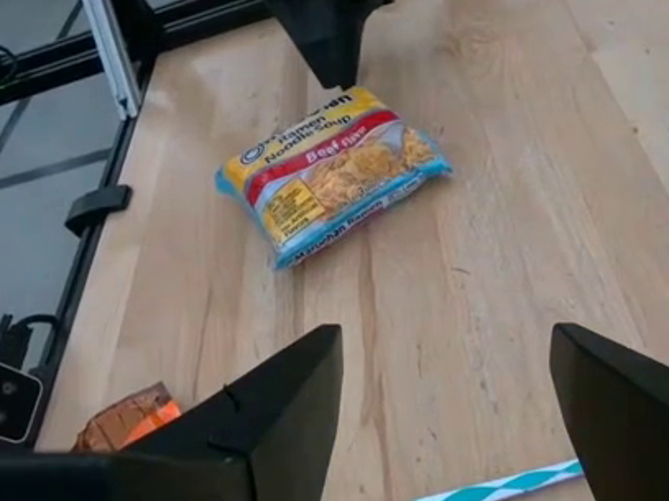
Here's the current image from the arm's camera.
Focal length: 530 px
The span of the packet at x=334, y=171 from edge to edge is 4.9 inches.
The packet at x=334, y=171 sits 13.8 inches from the camera.
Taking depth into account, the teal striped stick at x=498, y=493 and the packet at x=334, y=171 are 8.5 inches apart.
